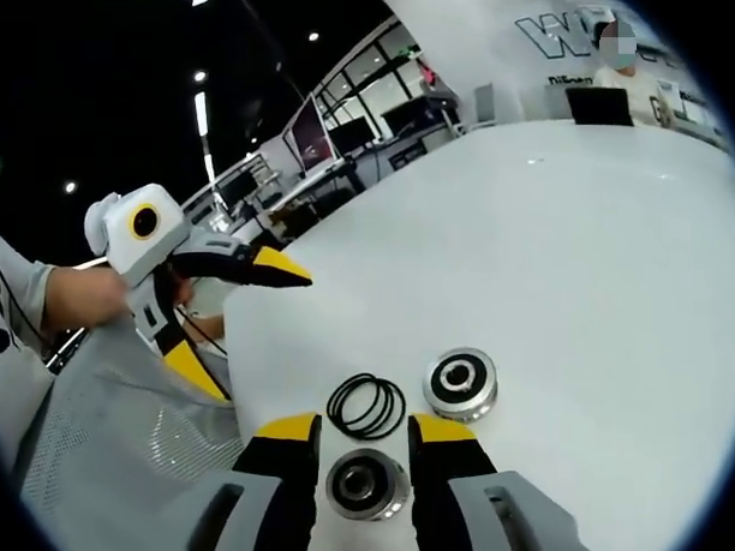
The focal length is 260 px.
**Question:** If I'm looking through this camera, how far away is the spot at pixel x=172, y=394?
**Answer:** About 20.9 centimeters from the camera.

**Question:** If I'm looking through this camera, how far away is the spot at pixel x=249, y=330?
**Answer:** About 34.2 centimeters from the camera.

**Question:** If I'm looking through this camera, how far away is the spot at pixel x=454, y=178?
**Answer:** About 46.9 centimeters from the camera.

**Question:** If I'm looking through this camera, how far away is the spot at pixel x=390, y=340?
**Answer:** About 20.1 centimeters from the camera.

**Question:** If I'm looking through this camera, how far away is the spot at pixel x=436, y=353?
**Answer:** About 16.8 centimeters from the camera.

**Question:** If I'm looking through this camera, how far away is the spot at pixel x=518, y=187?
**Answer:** About 31.4 centimeters from the camera.

